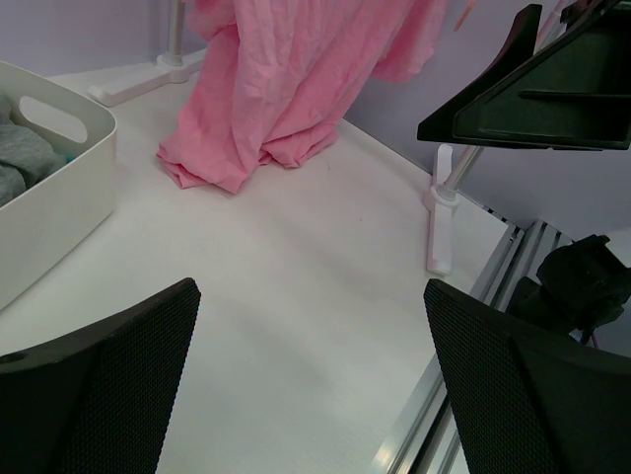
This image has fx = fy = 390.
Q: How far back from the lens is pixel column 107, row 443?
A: ~8.7 centimetres
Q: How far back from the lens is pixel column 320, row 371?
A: ~39.0 centimetres
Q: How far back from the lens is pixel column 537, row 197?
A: ~72.5 centimetres
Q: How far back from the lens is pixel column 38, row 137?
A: ~36.9 centimetres
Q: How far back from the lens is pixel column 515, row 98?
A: ~19.3 centimetres
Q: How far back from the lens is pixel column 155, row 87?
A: ~66.5 centimetres
